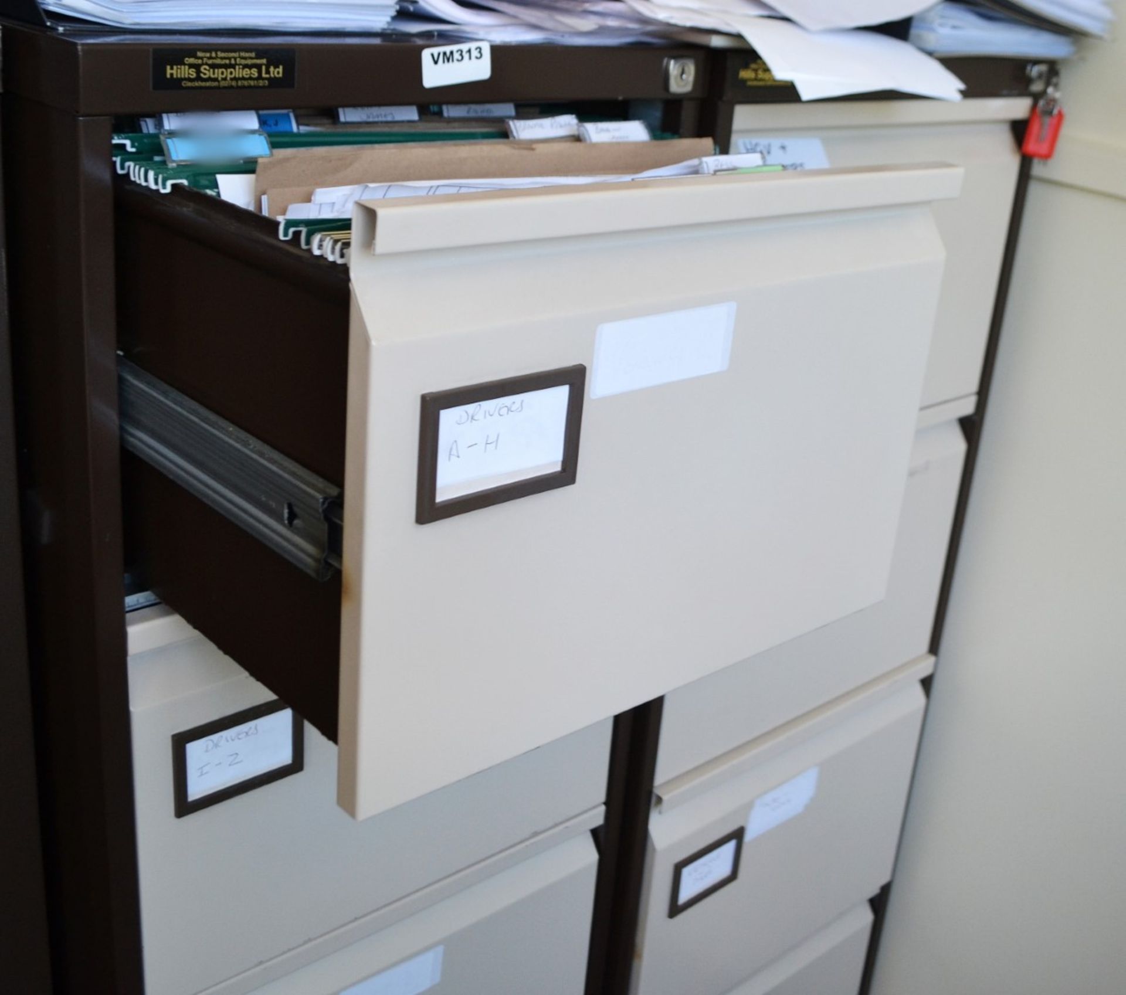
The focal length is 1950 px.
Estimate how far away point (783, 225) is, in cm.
126.6
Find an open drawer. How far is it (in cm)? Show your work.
Position in the image: (581, 430)
Edge pixels: (136, 560), (925, 340)
Apparent size = sqrt((925 - 136)**2 + (560 - 340)**2) = 819 px
Real size ~ 50.8 cm
Depth = focal length * real size / apparent size = 1950 * 50.8 / 819 = 121.0 cm
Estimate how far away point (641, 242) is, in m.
1.19
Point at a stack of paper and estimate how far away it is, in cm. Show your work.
Position in the image: (356, 193)
Edge pixels: (288, 206), (761, 159)
Apparent size = sqrt((761 - 288)**2 + (206 - 159)**2) = 475 px
Real size ~ 30.3 cm
Depth = focal length * real size / apparent size = 1950 * 30.3 / 475 = 124.4 cm
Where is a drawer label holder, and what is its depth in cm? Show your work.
Position in the image: (498, 442)
Edge pixels: (419, 485), (583, 391)
Apparent size = sqrt((583 - 419)**2 + (485 - 391)**2) = 189 px
Real size ~ 11.0 cm
Depth = focal length * real size / apparent size = 1950 * 11.0 / 189 = 113.5 cm
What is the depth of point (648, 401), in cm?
119.8
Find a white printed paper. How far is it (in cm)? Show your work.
Position in the image: (661, 348)
Edge pixels: (592, 370), (734, 326)
Apparent size = sqrt((734 - 592)**2 + (370 - 326)**2) = 149 px
Real size ~ 9.1 cm
Depth = focal length * real size / apparent size = 1950 * 9.1 / 149 = 119.1 cm
